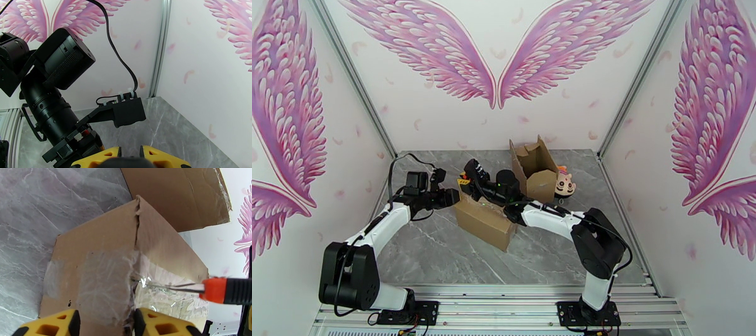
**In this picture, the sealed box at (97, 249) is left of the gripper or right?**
left

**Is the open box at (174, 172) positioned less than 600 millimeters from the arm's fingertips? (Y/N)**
Y

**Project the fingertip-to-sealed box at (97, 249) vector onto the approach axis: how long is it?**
60 millimeters

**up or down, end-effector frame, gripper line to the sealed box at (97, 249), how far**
13 millimeters up

